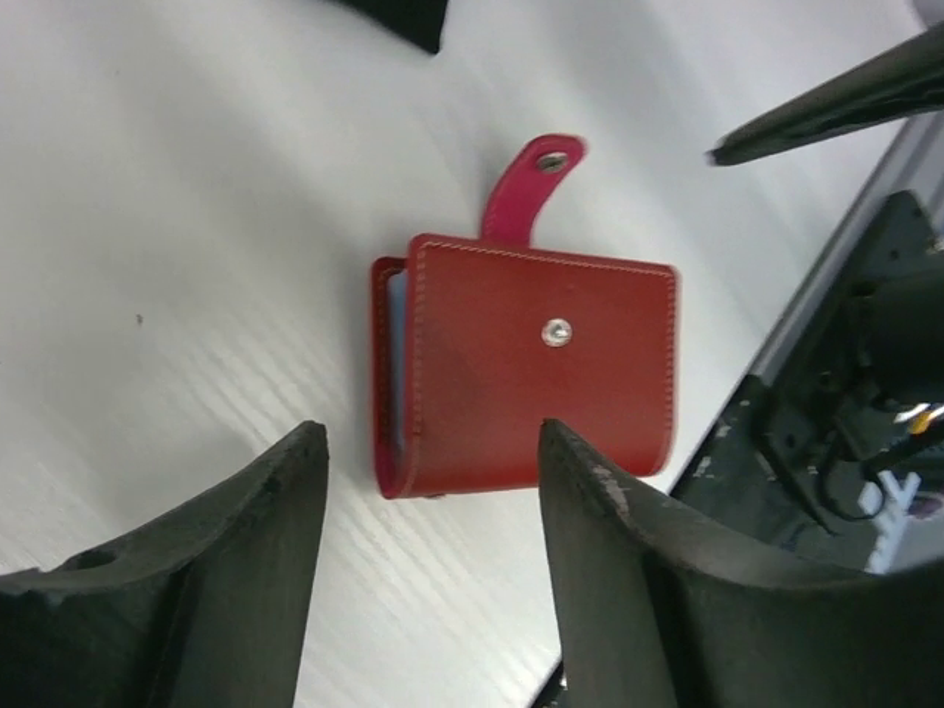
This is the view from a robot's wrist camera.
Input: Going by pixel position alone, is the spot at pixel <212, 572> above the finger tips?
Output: no
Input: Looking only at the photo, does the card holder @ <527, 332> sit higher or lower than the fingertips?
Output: higher
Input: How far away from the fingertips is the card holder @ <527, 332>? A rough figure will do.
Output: 6 centimetres
